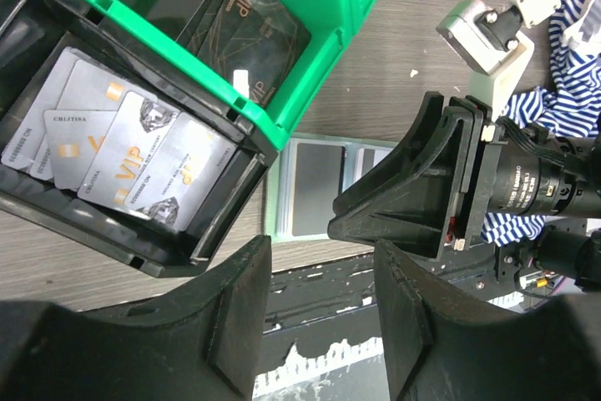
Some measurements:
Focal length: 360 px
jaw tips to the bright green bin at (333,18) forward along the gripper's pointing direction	21.9 centimeters
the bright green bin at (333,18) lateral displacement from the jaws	right by 0.8 centimeters
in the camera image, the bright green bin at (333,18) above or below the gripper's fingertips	above
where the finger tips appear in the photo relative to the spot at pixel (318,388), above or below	above
